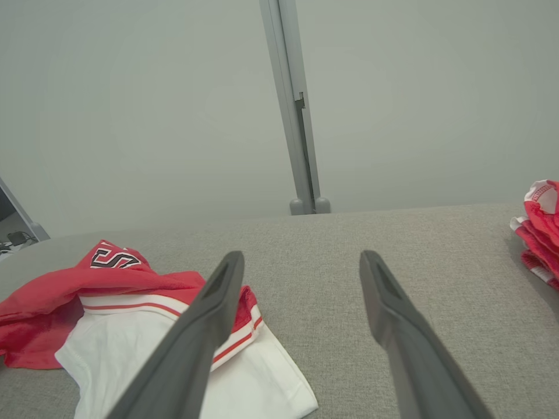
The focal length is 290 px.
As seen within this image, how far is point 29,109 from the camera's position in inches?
32.99

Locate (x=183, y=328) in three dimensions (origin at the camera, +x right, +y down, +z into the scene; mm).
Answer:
(-24, 30, 71)

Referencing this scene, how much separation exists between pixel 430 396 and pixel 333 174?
27.92 inches

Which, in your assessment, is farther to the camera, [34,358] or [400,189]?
[400,189]

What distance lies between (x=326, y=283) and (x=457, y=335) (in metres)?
0.128

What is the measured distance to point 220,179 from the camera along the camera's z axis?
0.827m

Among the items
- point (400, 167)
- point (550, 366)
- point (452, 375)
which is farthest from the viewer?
point (400, 167)

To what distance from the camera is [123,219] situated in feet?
3.220

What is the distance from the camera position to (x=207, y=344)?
0.072 m

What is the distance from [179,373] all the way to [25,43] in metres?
1.015

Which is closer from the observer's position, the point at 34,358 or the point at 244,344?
the point at 244,344

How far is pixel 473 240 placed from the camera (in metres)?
0.324

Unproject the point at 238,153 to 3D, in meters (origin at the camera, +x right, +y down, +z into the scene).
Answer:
(-0.108, -0.144, 0.776)

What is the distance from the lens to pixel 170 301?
0.254 meters

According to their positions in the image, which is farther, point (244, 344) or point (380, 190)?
point (380, 190)

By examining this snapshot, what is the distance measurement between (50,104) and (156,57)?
14.28 inches

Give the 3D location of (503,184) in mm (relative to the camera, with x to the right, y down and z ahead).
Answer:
(533, -62, 656)

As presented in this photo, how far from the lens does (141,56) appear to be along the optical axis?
0.704m

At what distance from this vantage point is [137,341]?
23.8 centimetres

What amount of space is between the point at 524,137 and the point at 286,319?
67.3 cm

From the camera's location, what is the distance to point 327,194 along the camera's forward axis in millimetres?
777

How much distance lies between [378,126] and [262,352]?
1.897 feet

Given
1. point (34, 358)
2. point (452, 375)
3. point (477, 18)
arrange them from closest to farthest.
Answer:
1. point (452, 375)
2. point (34, 358)
3. point (477, 18)
